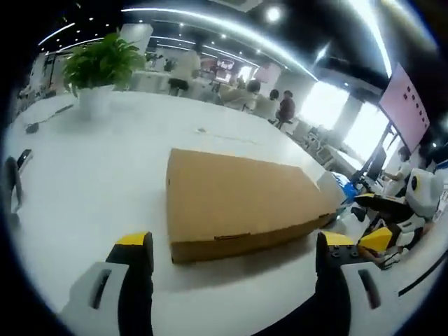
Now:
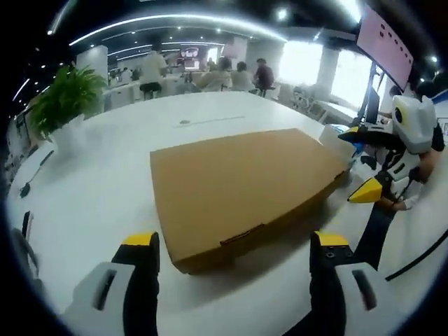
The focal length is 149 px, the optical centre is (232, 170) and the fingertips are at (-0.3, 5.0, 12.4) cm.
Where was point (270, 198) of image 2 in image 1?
[261, 216]
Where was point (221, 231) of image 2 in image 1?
[217, 229]
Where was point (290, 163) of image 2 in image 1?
[284, 195]
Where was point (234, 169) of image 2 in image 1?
[239, 186]
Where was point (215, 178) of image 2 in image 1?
[221, 188]
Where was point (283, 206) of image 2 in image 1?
[269, 226]
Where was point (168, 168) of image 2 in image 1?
[185, 166]
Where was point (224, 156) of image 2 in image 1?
[232, 173]
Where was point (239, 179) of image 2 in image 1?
[240, 195]
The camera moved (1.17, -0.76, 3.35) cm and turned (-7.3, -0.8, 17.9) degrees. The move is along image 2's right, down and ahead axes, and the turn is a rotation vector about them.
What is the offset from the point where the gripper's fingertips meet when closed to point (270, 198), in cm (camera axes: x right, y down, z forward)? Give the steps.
In image 1: (261, 216)
Lens distortion: too large to triangulate
Depth by eye: about 14.4 cm
Right of the camera: about 3.9 cm
Down from the camera: about 2.8 cm
From the fingertips = (right, down, depth) - fingertips = (3.9, 2.8, 14.4) - (-0.3, 5.0, 12.4) = (4.2, -2.2, 2.0) cm
Would the fingertips close on that exact spot? no
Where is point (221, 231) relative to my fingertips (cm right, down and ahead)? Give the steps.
In image 1: (217, 229)
Lens distortion: small
Without the rotation = (217, 229) rotated by (7.3, 0.8, -17.9) degrees = (235, 210)
Disparity in y = 210 - 231 = -21 px
Pixels from centre = 210 - 170 = 40 px
Depth = (focal length * move down - pixels from centre * move ahead) / disparity = (149 * (-0.76) - 40 * 3.35) / (-21) = (-113.24 - 134) / (-21) = -247.24 / (-21) = 11.8 cm
Right of the camera: about -0.9 cm
Down from the camera: about 5.2 cm
From the fingertips = (right, down, depth) - fingertips = (-0.9, 5.2, 11.8) - (-0.3, 5.0, 12.4) = (-0.6, 0.2, -0.6) cm
Would the fingertips close on that exact spot? yes
